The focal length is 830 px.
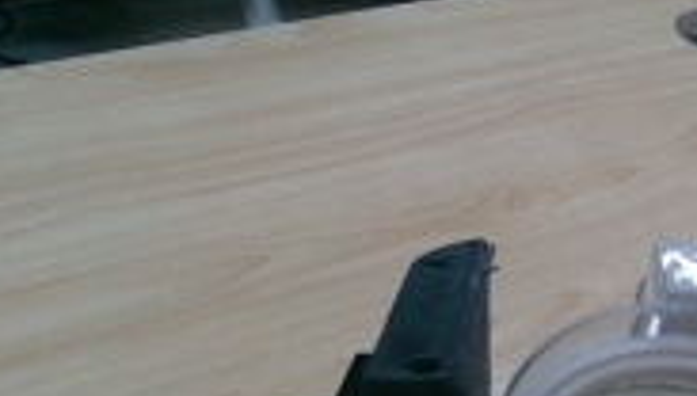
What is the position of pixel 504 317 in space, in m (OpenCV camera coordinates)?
(0.056, 0.043, 0.294)

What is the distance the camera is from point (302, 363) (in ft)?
0.946

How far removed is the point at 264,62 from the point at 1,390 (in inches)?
8.11

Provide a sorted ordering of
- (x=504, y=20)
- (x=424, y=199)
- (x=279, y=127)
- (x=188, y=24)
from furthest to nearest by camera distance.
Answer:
(x=188, y=24) > (x=504, y=20) > (x=279, y=127) > (x=424, y=199)

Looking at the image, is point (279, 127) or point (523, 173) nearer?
point (523, 173)

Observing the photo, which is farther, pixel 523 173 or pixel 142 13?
pixel 142 13

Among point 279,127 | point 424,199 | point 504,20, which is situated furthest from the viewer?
point 504,20

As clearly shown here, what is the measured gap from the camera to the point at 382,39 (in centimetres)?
44.8

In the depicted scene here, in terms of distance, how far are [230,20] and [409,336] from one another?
178.7 cm

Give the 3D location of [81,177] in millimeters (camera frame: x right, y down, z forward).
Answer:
(-107, -8, 377)

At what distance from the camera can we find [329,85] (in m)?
0.417

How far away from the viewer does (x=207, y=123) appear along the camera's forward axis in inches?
15.74

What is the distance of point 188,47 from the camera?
1.478ft

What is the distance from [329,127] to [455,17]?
119 mm

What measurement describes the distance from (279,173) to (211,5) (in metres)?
1.565

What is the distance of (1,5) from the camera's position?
1910mm

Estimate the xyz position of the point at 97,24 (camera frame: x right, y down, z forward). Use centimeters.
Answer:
(-48.5, -34.2, 183.2)

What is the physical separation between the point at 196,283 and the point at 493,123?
0.153 meters

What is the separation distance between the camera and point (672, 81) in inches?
15.82

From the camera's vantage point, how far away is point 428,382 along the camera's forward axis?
0.238 feet

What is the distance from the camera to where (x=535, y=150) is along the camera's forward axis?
0.368 m

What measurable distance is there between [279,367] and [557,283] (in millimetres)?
106
